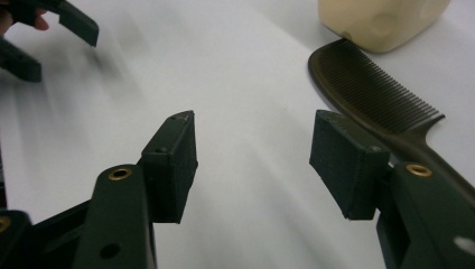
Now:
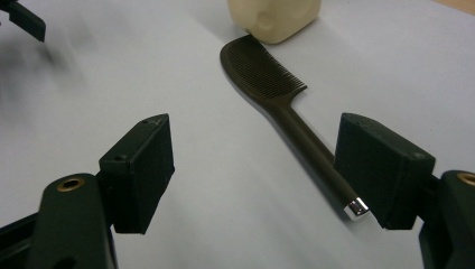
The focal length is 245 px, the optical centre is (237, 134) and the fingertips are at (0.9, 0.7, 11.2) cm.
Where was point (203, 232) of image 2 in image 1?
out of view
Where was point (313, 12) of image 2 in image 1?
[438, 11]
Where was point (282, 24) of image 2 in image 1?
[404, 27]
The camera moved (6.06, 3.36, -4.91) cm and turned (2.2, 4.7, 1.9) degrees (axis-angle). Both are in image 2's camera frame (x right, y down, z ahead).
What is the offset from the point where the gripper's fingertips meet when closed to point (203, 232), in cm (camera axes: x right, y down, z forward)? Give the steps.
In image 1: out of view, so can't triangulate
Estimated depth ~ 17.9 cm
Right of the camera = (x - centre x) * depth / focal length = (203 - 237) * 17.9 / 245 = -2.5 cm
Down from the camera = (y - centre y) * depth / focal length = (232 - 134) * 17.9 / 245 = 7.2 cm
From the fingertips = (right, down, depth) - fingertips = (-2.5, 7.2, 17.9) - (0.9, 0.7, 11.2) = (-3.4, 6.5, 6.7) cm
Is that point where the fingertips would close? no
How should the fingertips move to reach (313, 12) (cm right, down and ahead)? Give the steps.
In image 1: (438, 11)
Lens distortion: small
Corrected for the turn = (438, 11) rotated by (-2.2, -4.7, -1.9) degrees = (400, 24)
Parallax in x = 400 - 313 = 87 px
Pixels from centre = 400 - 237 = 163 px
Depth = (focal length * move right - pixels from centre * move ahead) / parallax = (245 * 6.06 - 163 * (-4.91)) / 87 = (1484.7 - (-800.33)) / 87 = 2285.03 / 87 = 26.3 cm
Right of the camera = (x - centre x) * depth / focal length = (313 - 237) * 26.3 / 245 = 8.2 cm
Down from the camera = (y - centre y) * depth / focal length = (12 - 134) * 26.3 / 245 = -13.1 cm
From the fingertips = (right, down, depth) - fingertips = (8.2, -13.1, 26.3) - (0.9, 0.7, 11.2) = (7.3, -13.8, 15.1) cm
Is that point where the fingertips would close? no
